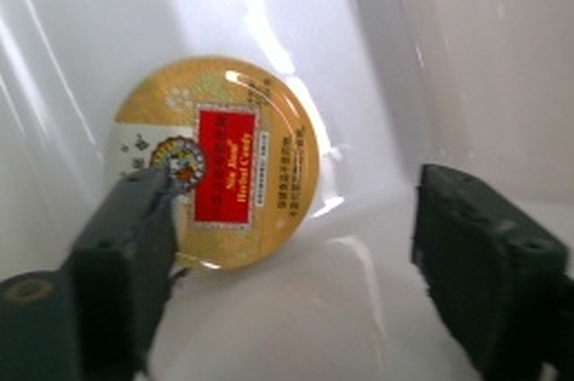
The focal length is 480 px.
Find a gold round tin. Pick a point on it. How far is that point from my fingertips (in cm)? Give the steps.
Where the fingertips would meet: pixel (294, 202), depth ≈ 11.2 cm
Gold round tin: pixel (218, 162), depth ≈ 14.8 cm
Forward = object depth - fingertip depth = 14.8 - 11.2 = 3.6 cm
Right of the fingertips ≈ -2.0 cm
Down from the fingertips ≈ -1.0 cm
Total distance = sqrt(forward^2 + right^2 + down^2) = sqrt(3.6^2 + (-2.0)^2 + (-1.0)^2) = 4.2 cm
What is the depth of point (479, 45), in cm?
19.0
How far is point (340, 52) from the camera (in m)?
0.18
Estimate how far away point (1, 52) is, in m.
0.16
